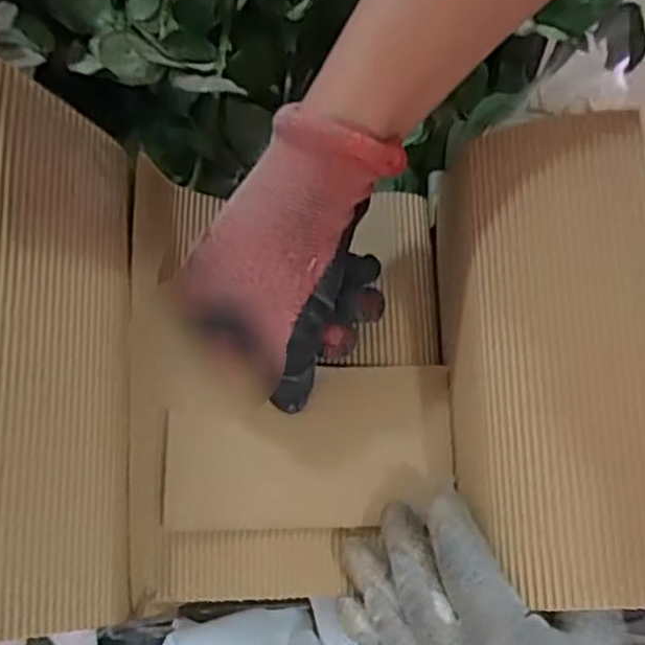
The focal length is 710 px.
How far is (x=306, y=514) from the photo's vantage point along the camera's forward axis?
0.328m

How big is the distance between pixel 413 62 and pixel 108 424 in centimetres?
19.3

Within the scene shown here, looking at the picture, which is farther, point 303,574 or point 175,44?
point 175,44

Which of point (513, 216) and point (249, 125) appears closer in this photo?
point (513, 216)

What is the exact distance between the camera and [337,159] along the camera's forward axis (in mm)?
288

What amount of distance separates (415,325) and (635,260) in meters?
0.112

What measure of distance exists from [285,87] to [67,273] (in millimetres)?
202

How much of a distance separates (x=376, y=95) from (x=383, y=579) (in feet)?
0.662

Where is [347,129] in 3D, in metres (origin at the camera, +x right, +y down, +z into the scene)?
(0.011, -0.073, 0.286)

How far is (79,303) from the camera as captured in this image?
30.6cm

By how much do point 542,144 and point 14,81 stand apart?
0.698 ft

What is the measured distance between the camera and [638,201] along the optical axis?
0.986 ft

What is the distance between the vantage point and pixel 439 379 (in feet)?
1.147

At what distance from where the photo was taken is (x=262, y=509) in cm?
33.1

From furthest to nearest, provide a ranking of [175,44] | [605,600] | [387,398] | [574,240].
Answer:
1. [175,44]
2. [387,398]
3. [574,240]
4. [605,600]

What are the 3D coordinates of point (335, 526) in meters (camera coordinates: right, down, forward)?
(0.006, 0.097, 0.325)

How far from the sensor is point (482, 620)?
25.0cm

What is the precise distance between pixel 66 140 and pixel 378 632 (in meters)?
0.244

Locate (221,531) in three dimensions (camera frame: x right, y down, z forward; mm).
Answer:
(-47, 99, 329)

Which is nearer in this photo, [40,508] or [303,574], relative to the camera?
[40,508]

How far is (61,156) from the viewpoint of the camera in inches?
12.08

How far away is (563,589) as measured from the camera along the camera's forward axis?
25.8cm

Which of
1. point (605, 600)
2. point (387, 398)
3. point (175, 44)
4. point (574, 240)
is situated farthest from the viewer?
point (175, 44)
